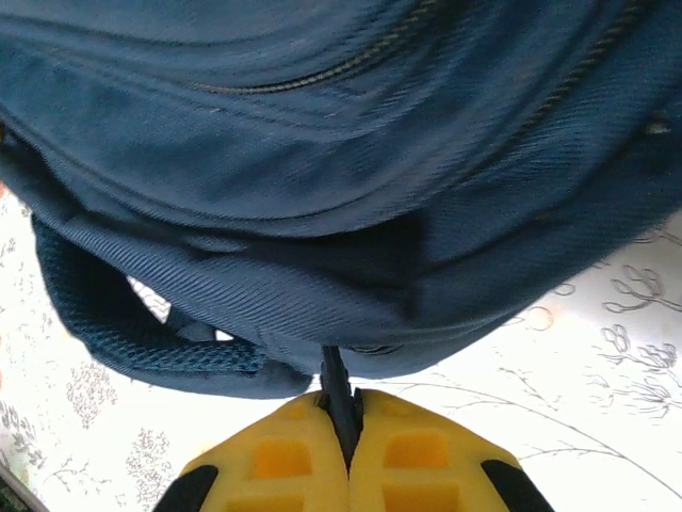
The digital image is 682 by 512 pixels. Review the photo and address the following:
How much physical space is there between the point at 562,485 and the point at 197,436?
198mm

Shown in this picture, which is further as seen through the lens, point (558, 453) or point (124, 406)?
point (124, 406)

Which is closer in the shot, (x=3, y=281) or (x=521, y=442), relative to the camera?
(x=521, y=442)

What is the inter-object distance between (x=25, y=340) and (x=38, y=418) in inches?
2.85

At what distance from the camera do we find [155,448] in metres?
0.27

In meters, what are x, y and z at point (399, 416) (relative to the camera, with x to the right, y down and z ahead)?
(0.010, 0.030, 0.078)

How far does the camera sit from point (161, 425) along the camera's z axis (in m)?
0.27

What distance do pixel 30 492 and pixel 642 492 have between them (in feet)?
1.52

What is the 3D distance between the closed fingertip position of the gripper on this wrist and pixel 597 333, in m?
0.10

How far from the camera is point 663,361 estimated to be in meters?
0.13

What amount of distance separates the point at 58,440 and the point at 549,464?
37.8 cm

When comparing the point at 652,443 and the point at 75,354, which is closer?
the point at 652,443

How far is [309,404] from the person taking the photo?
0.08m

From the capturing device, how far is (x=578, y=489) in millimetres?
144

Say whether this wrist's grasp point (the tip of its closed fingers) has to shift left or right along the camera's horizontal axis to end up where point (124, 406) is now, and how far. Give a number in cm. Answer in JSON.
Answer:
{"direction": "left", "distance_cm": 15.8}

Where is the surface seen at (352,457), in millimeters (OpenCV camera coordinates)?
(1, 32, 65)

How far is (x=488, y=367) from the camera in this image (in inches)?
6.36

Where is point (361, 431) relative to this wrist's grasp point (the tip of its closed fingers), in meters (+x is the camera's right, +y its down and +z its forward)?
(0.002, -0.005, -0.021)

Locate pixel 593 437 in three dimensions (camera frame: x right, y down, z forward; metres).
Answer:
(0.086, 0.063, 0.142)

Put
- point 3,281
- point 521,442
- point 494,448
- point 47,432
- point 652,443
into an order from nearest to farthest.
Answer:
point 494,448 → point 652,443 → point 521,442 → point 47,432 → point 3,281

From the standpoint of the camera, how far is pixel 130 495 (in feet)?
0.94

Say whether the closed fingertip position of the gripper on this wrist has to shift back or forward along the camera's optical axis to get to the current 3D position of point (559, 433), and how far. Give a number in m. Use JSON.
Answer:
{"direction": "forward", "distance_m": 0.055}

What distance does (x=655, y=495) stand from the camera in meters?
0.13

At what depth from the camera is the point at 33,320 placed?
373 millimetres

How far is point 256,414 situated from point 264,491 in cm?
18.0

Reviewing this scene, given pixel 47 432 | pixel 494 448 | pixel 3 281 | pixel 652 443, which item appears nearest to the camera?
pixel 494 448

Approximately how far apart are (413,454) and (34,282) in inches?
16.40
